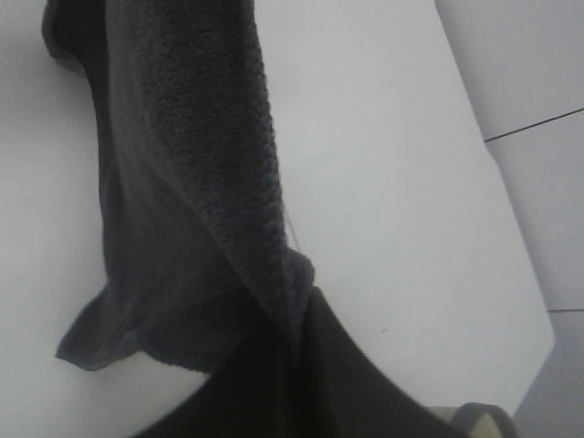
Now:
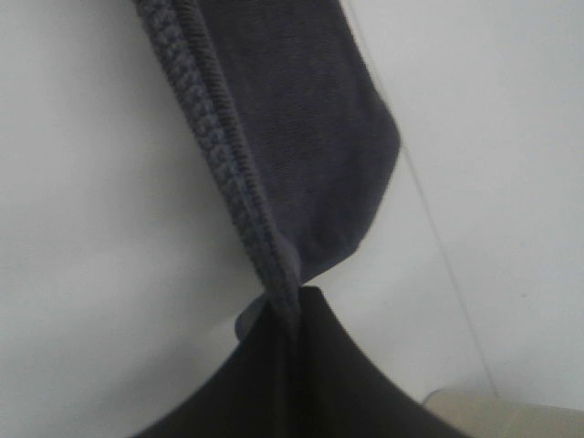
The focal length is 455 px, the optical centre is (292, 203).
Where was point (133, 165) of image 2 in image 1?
[81, 247]
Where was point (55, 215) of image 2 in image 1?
[29, 282]
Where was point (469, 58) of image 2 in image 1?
[339, 156]
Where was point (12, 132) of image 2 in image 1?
[5, 231]
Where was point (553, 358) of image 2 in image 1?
[417, 381]
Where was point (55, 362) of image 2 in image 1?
[25, 375]
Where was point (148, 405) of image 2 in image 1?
[86, 406]
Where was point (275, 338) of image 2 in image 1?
on the gripper
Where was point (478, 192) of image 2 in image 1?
[348, 254]
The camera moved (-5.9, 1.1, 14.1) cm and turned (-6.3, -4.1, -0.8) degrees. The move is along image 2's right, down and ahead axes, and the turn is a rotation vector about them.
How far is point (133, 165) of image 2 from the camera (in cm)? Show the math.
Same point in image 1: (81, 247)
Lens distortion: small
Corrected for the turn = (81, 247) rotated by (6.3, 4.1, 0.8) degrees = (120, 194)
Disparity in y = 194 − 165 = 29 px
Pixels from centre = 194 − 203 = -9 px
Depth = (focal length × move down − pixels from centre × move ahead) / disparity = (455 × 1.1 − (-9) × 14.1) / 29 = (500.5 − (-126.9)) / 29 = 627.4 / 29 = 21.6 cm
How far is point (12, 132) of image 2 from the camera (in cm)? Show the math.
Same point in image 1: (5, 231)
Lens distortion: small
Corrected for the turn = (5, 231) rotated by (6.3, 4.1, 0.8) degrees = (49, 177)
Disparity in y = 177 − 132 = 45 px
Pixels from centre = 177 − 203 = -26 px
Depth = (focal length × move down − pixels from centre × move ahead) / disparity = (455 × 1.1 − (-26) × 14.1) / 45 = (500.5 − (-366.6)) / 45 = 867.1 / 45 = 19.3 cm
